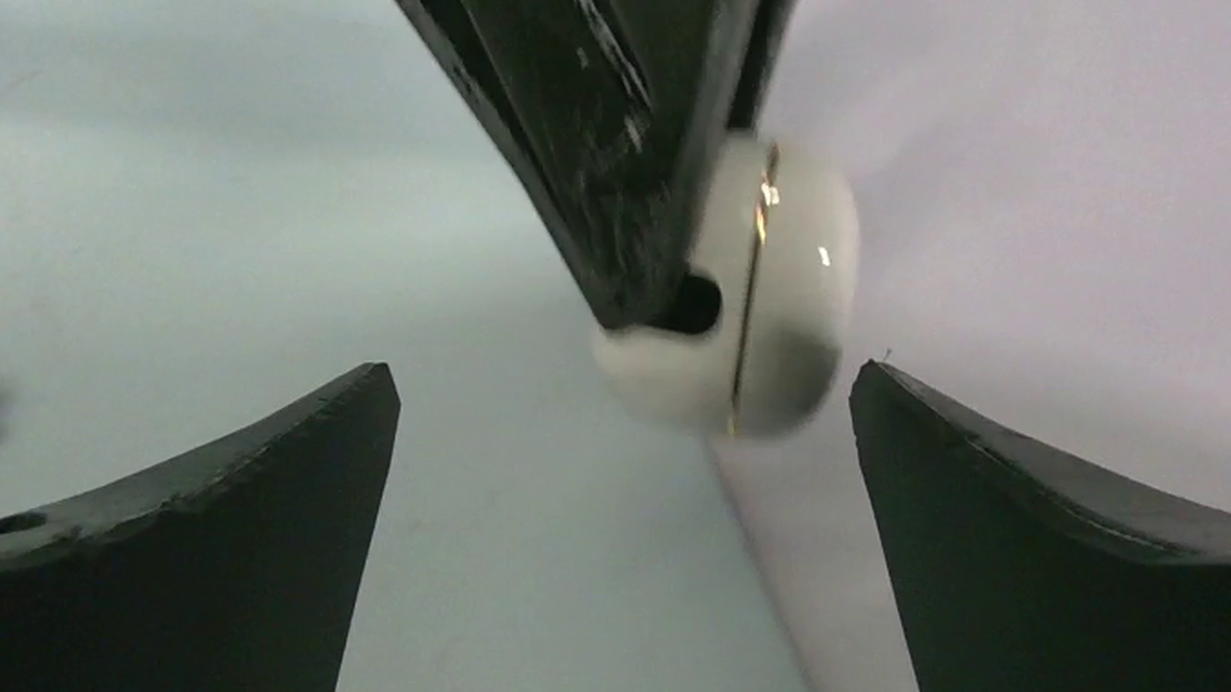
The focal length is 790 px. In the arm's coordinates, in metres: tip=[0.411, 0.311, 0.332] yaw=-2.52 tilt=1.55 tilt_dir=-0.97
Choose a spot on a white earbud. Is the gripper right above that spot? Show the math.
White earbud: pixel (725, 370)
Where the gripper would land: (624, 381)
Offset right in the image: about 0.001 m
Offset up in the image: about -0.009 m
Image right, in the arm's axes = (cos(yaw), sin(yaw)) = (cos(-2.52), sin(-2.52)) = (-0.813, -0.582)
Image up, in the arm's axes = (-sin(yaw), cos(yaw)) = (0.582, -0.813)
Move = offset right * image right + offset up * image up = 0.001 * (-0.813, -0.582) + (-0.009) * (0.582, -0.813) = (-0.006, 0.007) m
Target = tip + move = (0.411, 0.311) + (-0.006, 0.007) = (0.405, 0.318) m
Length of the move = sqrt((-0.006)^2 + 0.007^2) = 0.009 m
Lined up (within 0.02 m)? 0.009 < 0.02, so yes
